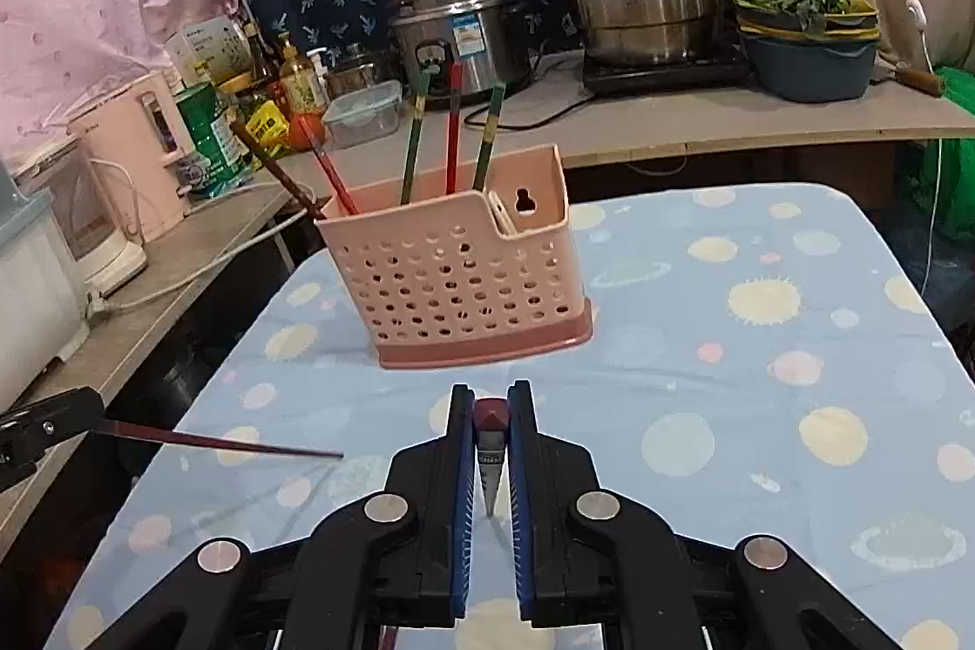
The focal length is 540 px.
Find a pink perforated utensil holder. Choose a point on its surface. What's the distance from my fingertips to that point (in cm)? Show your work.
Where the fingertips would meet: pixel (498, 418), depth ~ 12.9 cm
Pink perforated utensil holder: pixel (443, 291), depth ~ 40.5 cm
Forward = object depth - fingertip depth = 40.5 - 12.9 = 27.6 cm
Right of the fingertips ~ -3.8 cm
Down from the fingertips ~ -2.0 cm
Total distance = sqrt(forward**2 + right**2 + down**2) = sqrt(27.6**2 + (-3.8)**2 + (-2.0)**2) = 27.9 cm
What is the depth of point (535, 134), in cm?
76.4
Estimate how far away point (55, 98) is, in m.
0.679
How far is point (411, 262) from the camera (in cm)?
39.5
